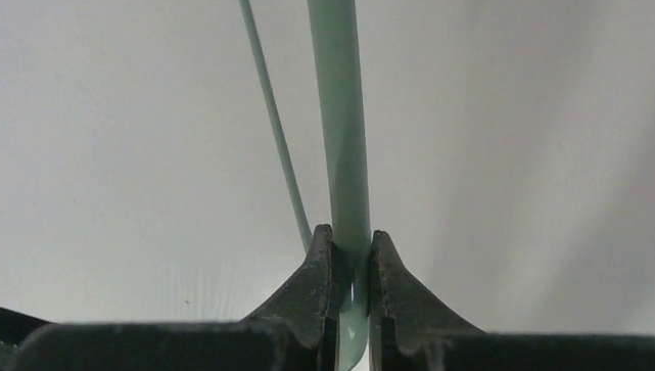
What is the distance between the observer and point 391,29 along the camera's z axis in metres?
0.259

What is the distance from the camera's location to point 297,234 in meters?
0.329

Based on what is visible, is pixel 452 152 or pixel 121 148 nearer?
pixel 452 152

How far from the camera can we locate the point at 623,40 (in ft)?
0.765

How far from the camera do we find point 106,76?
0.312 metres

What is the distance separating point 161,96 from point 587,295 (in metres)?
0.328

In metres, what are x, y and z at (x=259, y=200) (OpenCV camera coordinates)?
(-0.049, 0.011, 0.325)

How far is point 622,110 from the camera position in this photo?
247mm

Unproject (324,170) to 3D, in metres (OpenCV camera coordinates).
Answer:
(-0.001, -0.011, 0.304)

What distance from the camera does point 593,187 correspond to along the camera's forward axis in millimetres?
268

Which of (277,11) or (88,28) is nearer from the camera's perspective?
(277,11)

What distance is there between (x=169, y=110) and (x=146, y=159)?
0.045 metres

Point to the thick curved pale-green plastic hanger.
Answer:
(340,94)

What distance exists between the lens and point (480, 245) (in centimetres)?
30.0

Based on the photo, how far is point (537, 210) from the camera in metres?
0.282

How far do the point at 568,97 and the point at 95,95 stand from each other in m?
0.313

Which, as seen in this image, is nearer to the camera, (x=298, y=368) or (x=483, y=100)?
(x=298, y=368)

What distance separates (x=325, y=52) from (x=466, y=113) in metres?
0.180
